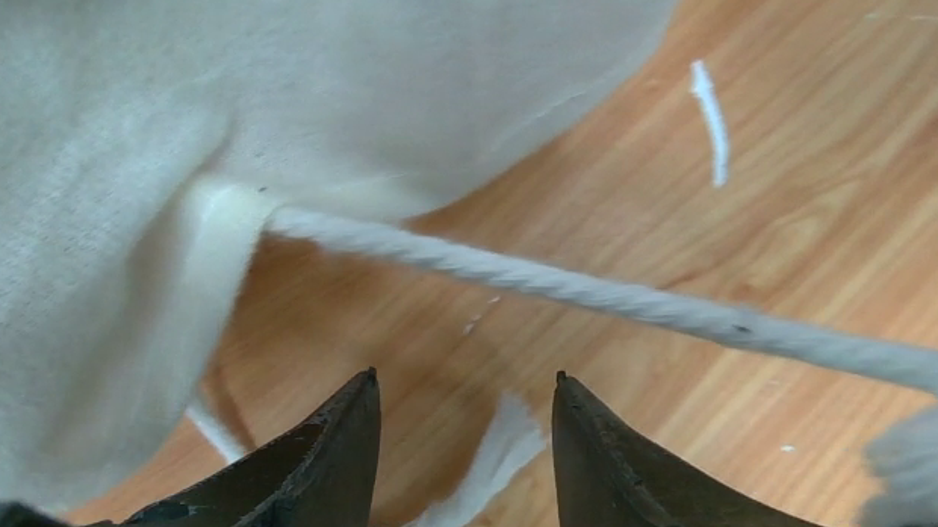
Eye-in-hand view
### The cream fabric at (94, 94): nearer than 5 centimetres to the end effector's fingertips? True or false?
False

